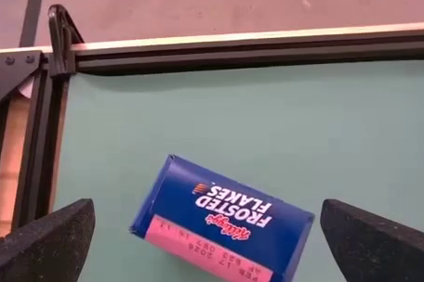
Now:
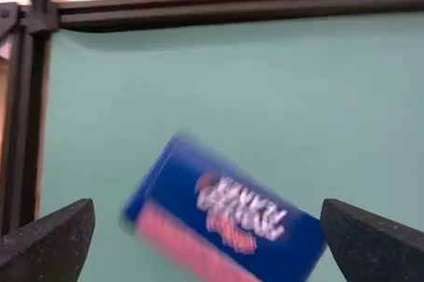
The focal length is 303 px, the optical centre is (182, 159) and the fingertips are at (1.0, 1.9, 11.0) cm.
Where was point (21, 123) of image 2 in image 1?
[38, 154]
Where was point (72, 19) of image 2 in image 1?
[88, 64]
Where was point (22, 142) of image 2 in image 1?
[38, 171]
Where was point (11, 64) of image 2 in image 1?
[32, 102]
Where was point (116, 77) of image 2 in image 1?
[126, 114]
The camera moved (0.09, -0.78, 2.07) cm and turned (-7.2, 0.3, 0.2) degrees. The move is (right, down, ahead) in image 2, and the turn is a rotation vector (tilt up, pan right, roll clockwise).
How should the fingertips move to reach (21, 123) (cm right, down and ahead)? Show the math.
Match in image 1: (38, 154)
Lens distortion: small
Corrected for the turn = (38, 154) rotated by (7.2, -0.3, -0.2) degrees = (35, 116)
Shift in x = 35 - 21 = 14 px
Pixels from centre = 35 - 182 = -147 px
Depth = (focal length * move right - pixels from centre * move ahead) / shift = (303 * 0.09 - (-147) * 2.07) / 14 = (27.27 - (-304.29)) / 14 = 331.56 / 14 = 23.7 cm
Right of the camera = (x - centre x) * depth / focal length = (21 - 182) * 23.7 / 303 = -12.6 cm
Down from the camera = (y - centre y) * depth / focal length = (123 - 159) * 23.7 / 303 = -2.8 cm
Offset = (right, down, depth) - fingertips = (-12.6, -2.8, 23.7) - (1.0, 1.9, 11.0) = (-13.6, -4.7, 12.7) cm
Is that point where the fingertips would close? no
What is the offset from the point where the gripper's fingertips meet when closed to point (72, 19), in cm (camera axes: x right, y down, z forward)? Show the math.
Match in image 1: (88, 64)
Lens distortion: small
Corrected for the turn = (88, 64) rotated by (7.2, -0.3, -0.2) degrees = (81, 20)
Shift in x = 81 - 72 = 9 px, too small to triangulate
Depth by eye: about 24.8 cm
Right of the camera: about -9.1 cm
Down from the camera: about -11.7 cm
Offset = (right, down, depth) - fingertips = (-9.1, -11.7, 24.8) - (1.0, 1.9, 11.0) = (-10.1, -13.6, 13.8) cm
Is that point where the fingertips would close? no
